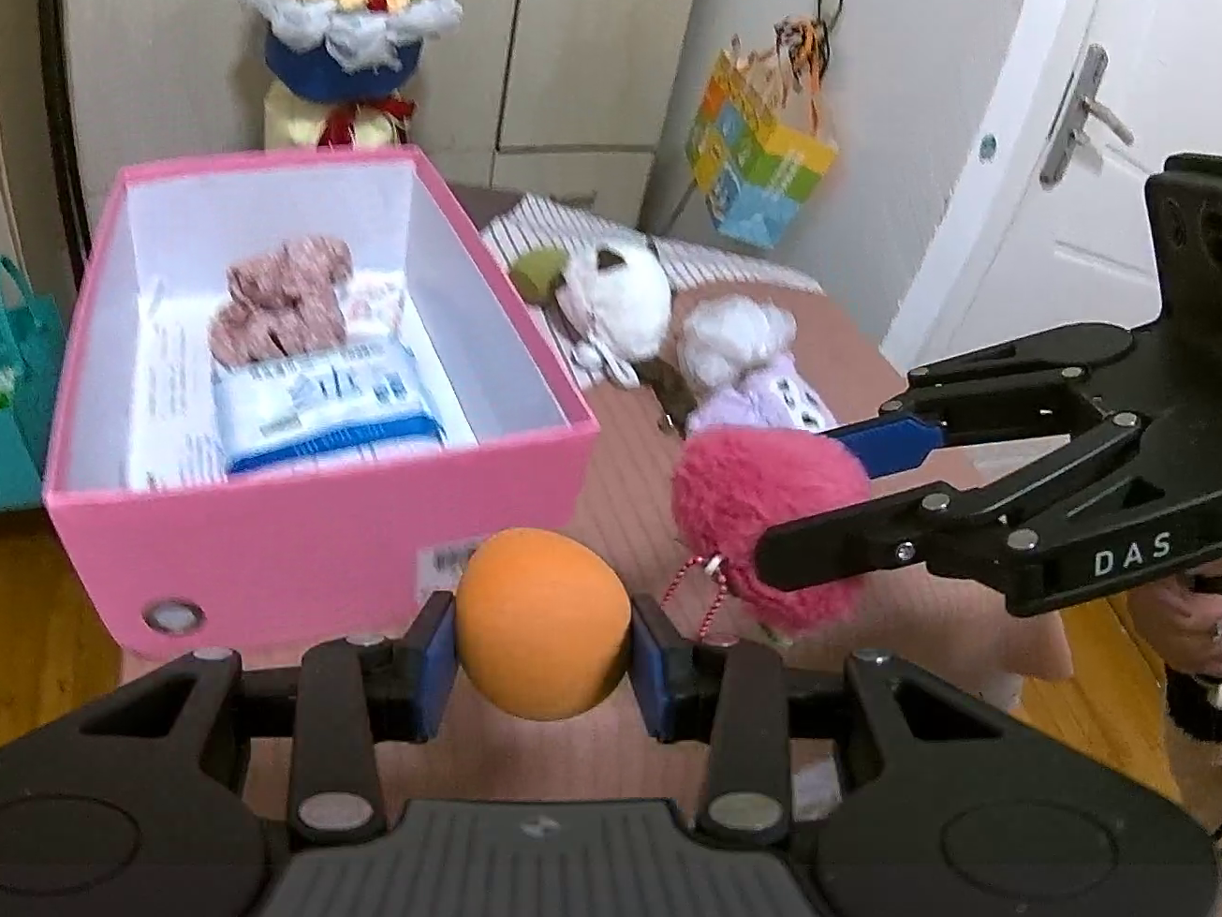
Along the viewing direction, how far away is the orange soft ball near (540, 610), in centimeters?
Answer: roughly 13.0 cm
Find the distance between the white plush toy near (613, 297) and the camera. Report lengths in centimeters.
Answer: roughly 45.3 cm
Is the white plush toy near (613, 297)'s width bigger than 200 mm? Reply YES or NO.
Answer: NO
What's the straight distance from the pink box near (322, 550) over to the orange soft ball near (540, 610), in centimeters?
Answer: roughly 14.5 cm
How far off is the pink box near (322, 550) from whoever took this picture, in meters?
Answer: roughly 0.250 m
